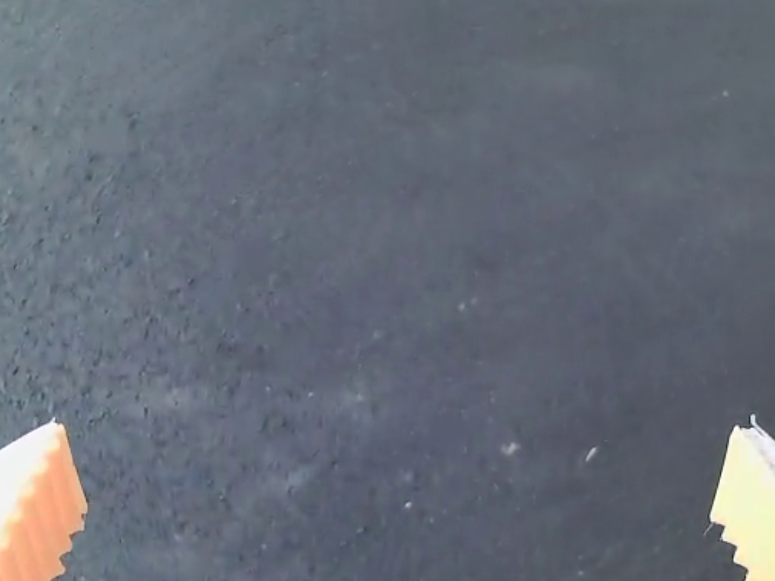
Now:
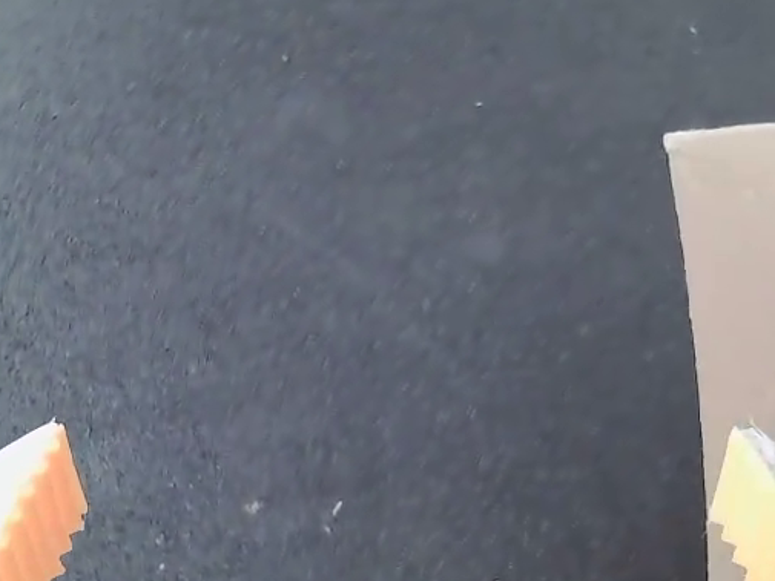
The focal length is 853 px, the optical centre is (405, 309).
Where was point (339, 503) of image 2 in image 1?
[595, 448]
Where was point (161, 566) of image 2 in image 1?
[407, 504]
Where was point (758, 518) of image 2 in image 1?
on the gripper
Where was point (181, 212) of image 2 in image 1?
[450, 154]
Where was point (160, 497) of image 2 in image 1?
[414, 431]
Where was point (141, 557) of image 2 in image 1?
[387, 494]
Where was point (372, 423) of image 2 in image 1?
[629, 374]
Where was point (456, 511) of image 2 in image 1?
[699, 464]
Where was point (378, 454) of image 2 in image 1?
[633, 404]
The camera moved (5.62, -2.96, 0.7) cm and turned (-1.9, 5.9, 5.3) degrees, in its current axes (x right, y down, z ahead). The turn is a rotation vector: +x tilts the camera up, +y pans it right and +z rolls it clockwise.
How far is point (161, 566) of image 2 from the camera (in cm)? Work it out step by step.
In image 1: (407, 504)
Lens distortion: too large to triangulate
Estimated depth ≈ 24.6 cm
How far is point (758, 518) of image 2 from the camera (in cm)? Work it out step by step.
In image 1: it moves with the camera, so can't triangulate
Estimated depth ≈ 11.2 cm
